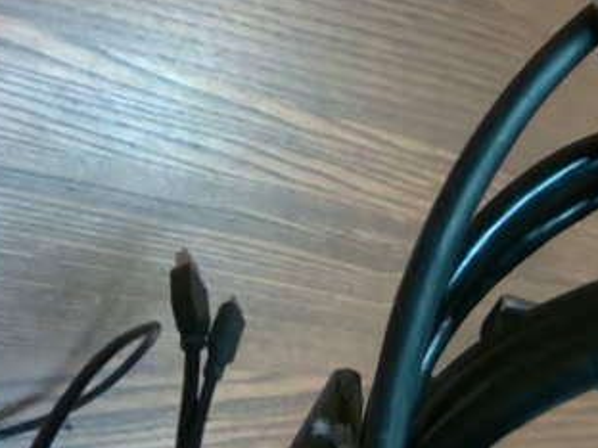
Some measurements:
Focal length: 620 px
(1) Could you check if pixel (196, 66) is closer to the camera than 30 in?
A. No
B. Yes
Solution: B.
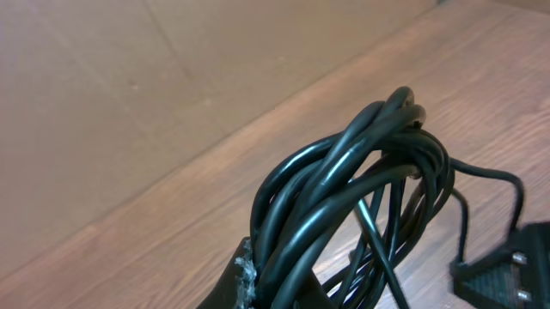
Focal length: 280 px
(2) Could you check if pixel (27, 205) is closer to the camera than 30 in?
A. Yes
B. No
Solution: A.
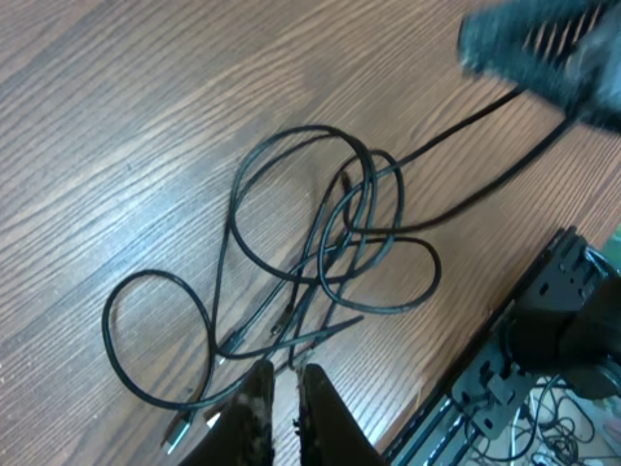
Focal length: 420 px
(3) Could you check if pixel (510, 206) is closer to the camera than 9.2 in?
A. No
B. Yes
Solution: A.
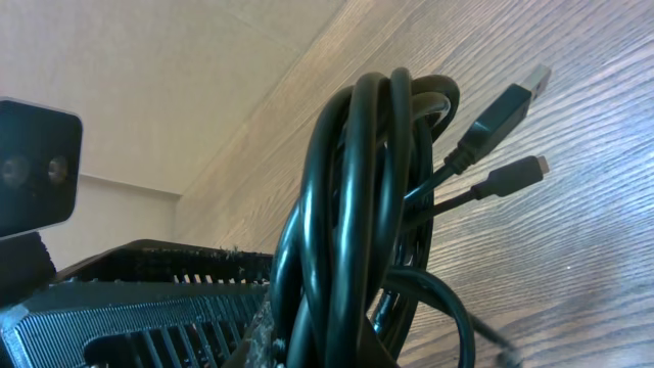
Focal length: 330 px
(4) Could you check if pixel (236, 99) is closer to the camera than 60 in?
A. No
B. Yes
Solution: B.
